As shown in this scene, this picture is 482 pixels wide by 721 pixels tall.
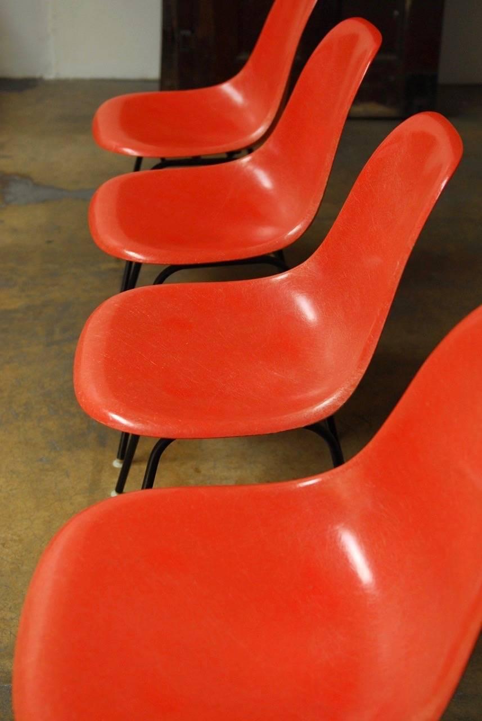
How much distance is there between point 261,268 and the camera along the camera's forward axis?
313 cm

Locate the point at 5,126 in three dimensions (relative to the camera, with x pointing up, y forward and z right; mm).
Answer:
(1196, 4484, -1203)

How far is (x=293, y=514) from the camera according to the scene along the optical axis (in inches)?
44.9

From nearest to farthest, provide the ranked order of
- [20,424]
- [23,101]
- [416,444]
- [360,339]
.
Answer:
[416,444], [360,339], [20,424], [23,101]

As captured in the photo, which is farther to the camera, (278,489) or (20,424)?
(20,424)

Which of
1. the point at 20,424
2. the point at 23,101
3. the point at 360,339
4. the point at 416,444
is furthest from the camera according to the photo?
the point at 23,101

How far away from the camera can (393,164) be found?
1418mm

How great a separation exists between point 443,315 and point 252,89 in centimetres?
97

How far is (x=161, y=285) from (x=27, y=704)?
0.96 metres

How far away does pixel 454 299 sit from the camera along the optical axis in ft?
9.62

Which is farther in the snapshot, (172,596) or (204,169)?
(204,169)

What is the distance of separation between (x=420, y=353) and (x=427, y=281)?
1.73 feet

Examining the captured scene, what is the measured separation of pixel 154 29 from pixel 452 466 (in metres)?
4.74

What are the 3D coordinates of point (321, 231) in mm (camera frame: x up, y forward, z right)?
(499, 3400, 312)

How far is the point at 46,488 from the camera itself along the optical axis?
2037 millimetres

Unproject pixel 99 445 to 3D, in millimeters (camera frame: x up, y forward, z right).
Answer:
(-212, 2195, -354)

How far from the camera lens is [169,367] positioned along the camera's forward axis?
1.50 metres

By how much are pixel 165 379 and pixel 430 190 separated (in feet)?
1.73

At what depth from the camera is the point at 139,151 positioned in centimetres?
255

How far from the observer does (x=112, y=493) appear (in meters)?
1.99

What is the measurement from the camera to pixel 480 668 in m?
1.60

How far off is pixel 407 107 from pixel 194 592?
13.4ft

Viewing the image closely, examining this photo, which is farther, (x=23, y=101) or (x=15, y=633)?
(x=23, y=101)
